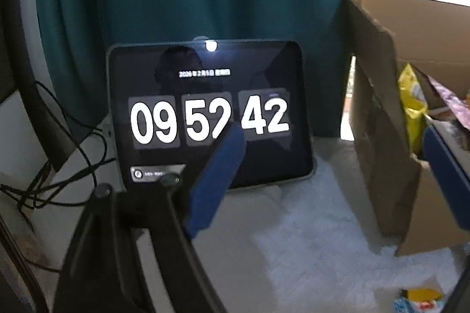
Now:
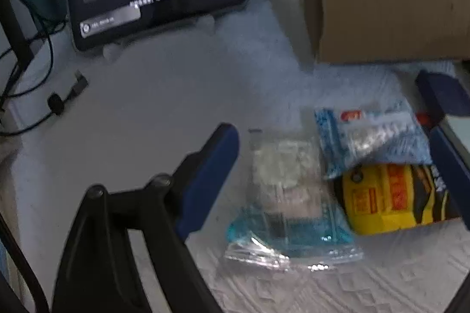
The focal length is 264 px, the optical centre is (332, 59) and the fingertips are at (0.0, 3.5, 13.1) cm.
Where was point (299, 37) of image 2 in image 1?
[366, 214]
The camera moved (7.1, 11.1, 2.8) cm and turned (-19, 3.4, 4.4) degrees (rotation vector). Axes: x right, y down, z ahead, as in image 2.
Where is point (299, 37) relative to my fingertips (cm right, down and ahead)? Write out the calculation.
Same point in image 1: (366, 214)
Lens distortion: too large to triangulate
Depth ≈ 30.5 cm
Right of the camera = (x - centre x) × depth / focal length = (299 - 332) × 30.5 / 264 = -3.8 cm
Down from the camera = (y - centre y) × depth / focal length = (37 - 59) × 30.5 / 264 = -2.5 cm
Offset = (right, down, depth) - fingertips = (-3.8, -2.5, 30.5) - (0.0, 3.5, 13.1) = (-3.8, -6.0, 17.4) cm
Is that point where the fingertips would close? no
